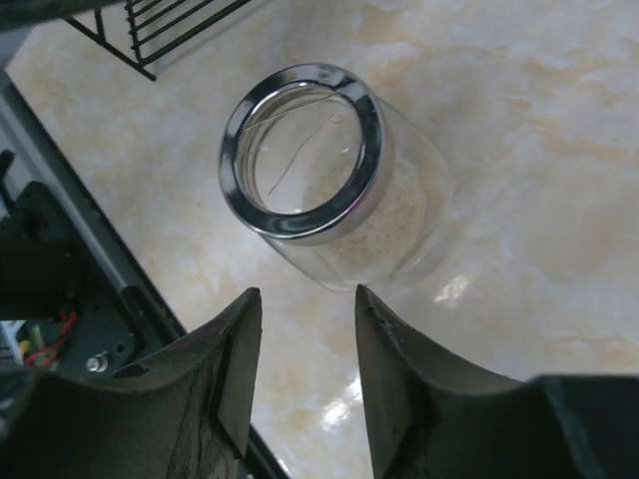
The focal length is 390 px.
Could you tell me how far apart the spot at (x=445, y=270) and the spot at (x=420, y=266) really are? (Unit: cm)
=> 1.4 cm
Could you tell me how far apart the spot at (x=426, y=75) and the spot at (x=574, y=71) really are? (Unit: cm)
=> 7.9 cm
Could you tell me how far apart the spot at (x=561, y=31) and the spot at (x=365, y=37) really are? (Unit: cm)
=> 11.4 cm
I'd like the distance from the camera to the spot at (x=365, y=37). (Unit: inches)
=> 10.2 in
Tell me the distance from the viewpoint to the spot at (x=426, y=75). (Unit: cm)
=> 23.9 cm
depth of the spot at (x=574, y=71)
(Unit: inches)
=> 8.2 in
